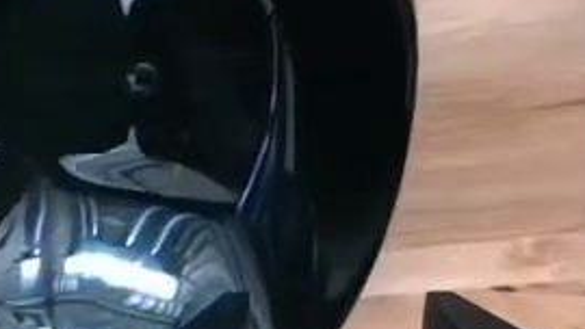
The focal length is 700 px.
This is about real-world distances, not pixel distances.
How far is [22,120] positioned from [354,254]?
0.066 metres

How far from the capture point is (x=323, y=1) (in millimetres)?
119

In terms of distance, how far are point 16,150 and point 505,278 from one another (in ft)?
0.324

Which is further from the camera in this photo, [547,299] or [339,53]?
[547,299]

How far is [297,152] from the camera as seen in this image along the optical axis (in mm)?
127

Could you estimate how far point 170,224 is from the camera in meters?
0.129

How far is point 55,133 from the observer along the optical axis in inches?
4.88

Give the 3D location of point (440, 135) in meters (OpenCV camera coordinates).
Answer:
(0.028, -0.005, 0.133)

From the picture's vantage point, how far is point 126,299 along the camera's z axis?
0.436 feet

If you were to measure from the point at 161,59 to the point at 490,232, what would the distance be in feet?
0.237

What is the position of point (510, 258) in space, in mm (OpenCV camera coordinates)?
(44, 19, 143)

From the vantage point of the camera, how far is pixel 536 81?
13.0 cm

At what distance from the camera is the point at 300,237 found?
13.3cm

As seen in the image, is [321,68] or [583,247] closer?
[321,68]

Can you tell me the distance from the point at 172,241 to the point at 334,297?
3.4cm

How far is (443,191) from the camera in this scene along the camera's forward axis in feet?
0.449

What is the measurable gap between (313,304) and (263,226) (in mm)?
20

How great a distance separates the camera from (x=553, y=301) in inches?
5.78

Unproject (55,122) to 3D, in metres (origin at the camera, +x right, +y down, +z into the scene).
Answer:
(-0.042, -0.007, 0.123)

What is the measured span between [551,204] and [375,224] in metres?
0.036
